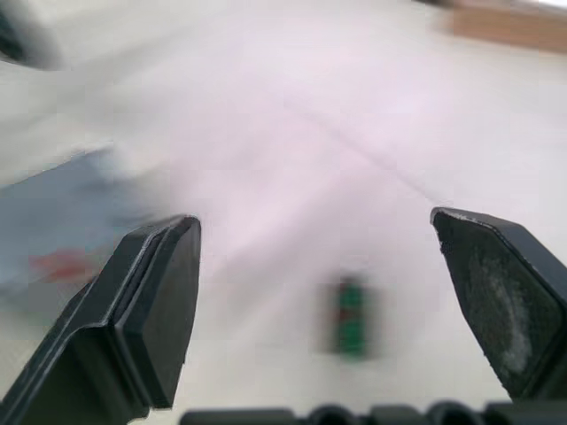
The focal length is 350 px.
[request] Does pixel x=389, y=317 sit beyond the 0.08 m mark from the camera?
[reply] yes
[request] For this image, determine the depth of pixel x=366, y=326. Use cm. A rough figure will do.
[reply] 18 cm
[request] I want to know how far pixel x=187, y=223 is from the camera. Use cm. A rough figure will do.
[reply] 9 cm
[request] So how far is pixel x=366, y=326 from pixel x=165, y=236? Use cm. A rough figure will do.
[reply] 14 cm
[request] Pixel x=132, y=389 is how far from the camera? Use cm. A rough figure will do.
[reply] 6 cm
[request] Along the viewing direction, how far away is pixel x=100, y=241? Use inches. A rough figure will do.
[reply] 6 in
